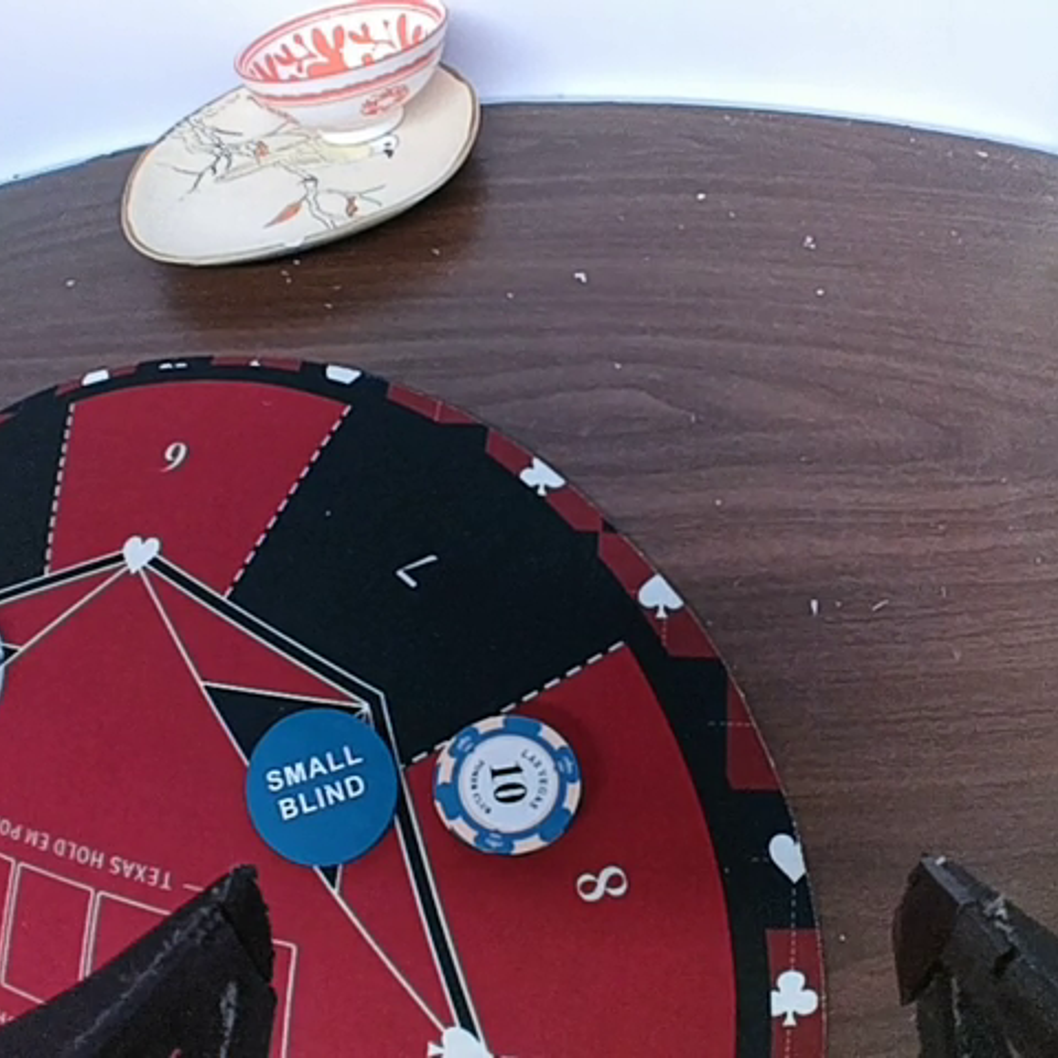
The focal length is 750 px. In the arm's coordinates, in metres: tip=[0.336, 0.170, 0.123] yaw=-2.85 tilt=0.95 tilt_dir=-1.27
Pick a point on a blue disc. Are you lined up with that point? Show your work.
Blue disc: pixel (320, 781)
Where the gripper would land, going straight down: (598, 925)
Offset right in the picture ≈ -0.081 m
Offset up in the picture ≈ 0.040 m
Picture right, in the arm's axes = (cos(yaw), sin(yaw)) = (cos(-2.85), sin(-2.85)) = (-0.958, -0.287)
Picture up, in the arm's axes = (-sin(yaw), cos(yaw)) = (0.287, -0.958)
Move = offset right × picture right + offset up × picture up = -0.081 × (-0.958, -0.287) + 0.040 × (0.287, -0.958) = (0.089, -0.015) m
Goal = tip + move = (0.336, 0.170) + (0.089, -0.015) = (0.425, 0.155) m
Distance to move = √(0.089² + (-0.015)²) = 0.090 m
Lined up (within 0.02 m)? 0.090 ≥ 0.02, so no
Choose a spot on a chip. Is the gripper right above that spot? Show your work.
Chip: pixel (508, 772)
Where the gripper would land, going straight down: (598, 925)
Offset right in the picture ≈ -0.023 m
Offset up in the picture ≈ 0.044 m
Picture right, in the arm's axes = (cos(yaw), sin(yaw)) = (cos(-2.85), sin(-2.85)) = (-0.958, -0.287)
Picture up, in the arm's axes = (-sin(yaw), cos(yaw)) = (0.287, -0.958)
Move = offset right × picture right + offset up × picture up = -0.023 × (-0.958, -0.287) + 0.044 × (0.287, -0.958) = (0.035, -0.036) m
Goal = tip + move = (0.336, 0.170) + (0.035, -0.036) = (0.371, 0.134) m
Distance to move = √(0.035² + (-0.036)²) = 0.050 m
Lined up (within 0.02 m)? 0.050 ≥ 0.02, so no
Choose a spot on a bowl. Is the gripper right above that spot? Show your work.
Bowl: pixel (355, 93)
Where the gripper would land, going straight down: (598, 925)
Offset right in the picture ≈ -0.105 m
Offset up in the picture ≈ 0.334 m
Picture right, in the arm's axes = (cos(yaw), sin(yaw)) = (cos(-2.85), sin(-2.85)) = (-0.958, -0.287)
Picture up, in the arm's axes = (-sin(yaw), cos(yaw)) = (0.287, -0.958)
Move = offset right × picture right + offset up × picture up = -0.105 × (-0.958, -0.287) + 0.334 × (0.287, -0.958) = (0.196, -0.290) m
Goal = tip + move = (0.336, 0.170) + (0.196, -0.290) = (0.532, -0.120) m
Distance to move = √(0.196² + (-0.290)²) = 0.350 m
Lined up (within 0.02 m)? 0.350 ≥ 0.02, so no
